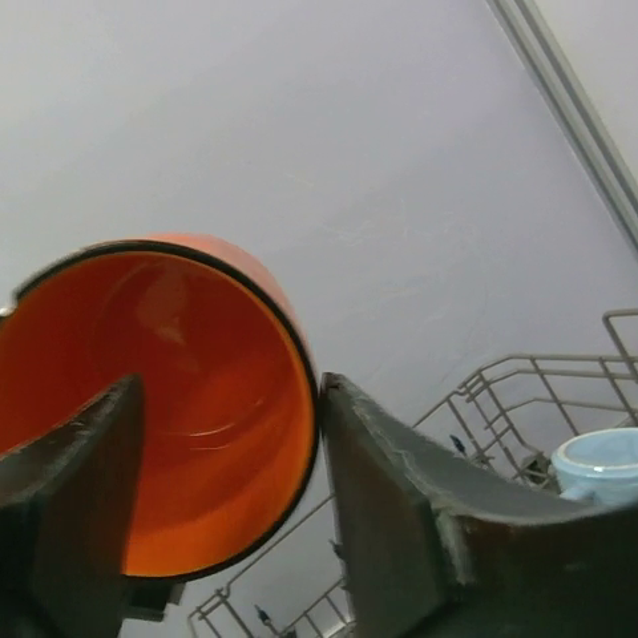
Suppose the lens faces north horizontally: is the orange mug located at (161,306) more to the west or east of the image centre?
west

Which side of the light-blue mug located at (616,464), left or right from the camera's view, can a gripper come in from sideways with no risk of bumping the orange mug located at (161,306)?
right

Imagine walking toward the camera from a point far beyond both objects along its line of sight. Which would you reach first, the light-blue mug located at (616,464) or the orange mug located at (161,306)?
the light-blue mug

